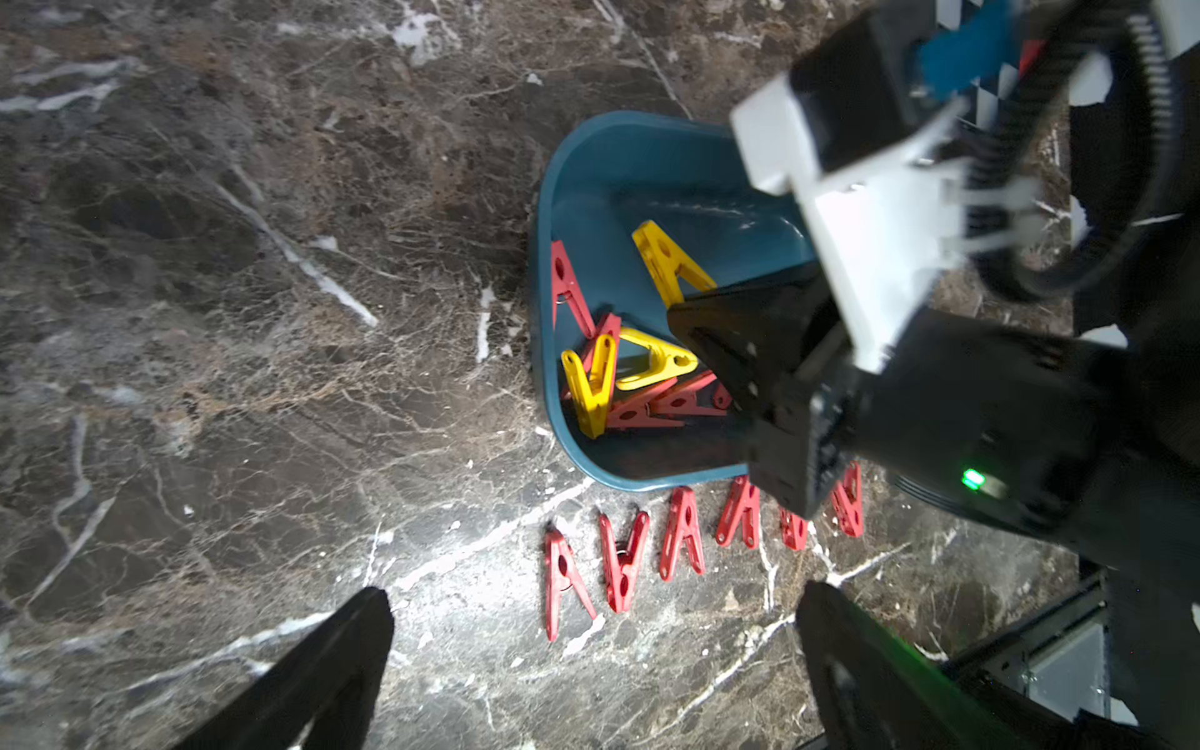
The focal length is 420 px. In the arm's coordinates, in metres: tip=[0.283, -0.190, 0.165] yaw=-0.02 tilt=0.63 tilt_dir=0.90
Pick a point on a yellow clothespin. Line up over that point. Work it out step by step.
Yellow clothespin: pixel (669, 264)
Where the gripper would land: (479, 468)
Error right in the image ≈ 0.088 m
Error up in the image ≈ 0.102 m
Image right, in the arm's axes = (cos(yaw), sin(yaw)) = (cos(-0.02), sin(-0.02)) = (1.000, -0.020)
Image up, in the arm's axes = (-sin(yaw), cos(yaw)) = (0.020, 1.000)
Move = error right × image right + error up × image up = 0.088 × (1.000, -0.020) + 0.102 × (0.020, 1.000) = (0.090, 0.100) m
New position = tip + move = (0.283, -0.190) + (0.090, 0.100) = (0.373, -0.090) m
Length of the move = √(0.090² + 0.100²) = 0.135 m
Already lined up (within 0.02 m)? 0.135 ≥ 0.02, so no
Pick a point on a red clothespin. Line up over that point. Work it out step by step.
Red clothespin: pixel (564, 579)
Where the gripper would land: (479, 468)
Error right in the image ≈ 0.046 m
Error up in the image ≈ -0.062 m
Image right, in the arm's axes = (cos(yaw), sin(yaw)) = (cos(-0.02), sin(-0.02)) = (1.000, -0.020)
Image up, in the arm's axes = (-sin(yaw), cos(yaw)) = (0.020, 1.000)
Move = error right × image right + error up × image up = 0.046 × (1.000, -0.020) + (-0.062) × (0.020, 1.000) = (0.045, -0.063) m
New position = tip + move = (0.283, -0.190) + (0.045, -0.063) = (0.328, -0.253) m
Length of the move = √(0.045² + (-0.063)²) = 0.077 m
Already lined up (within 0.02 m)? 0.077 ≥ 0.02, so no
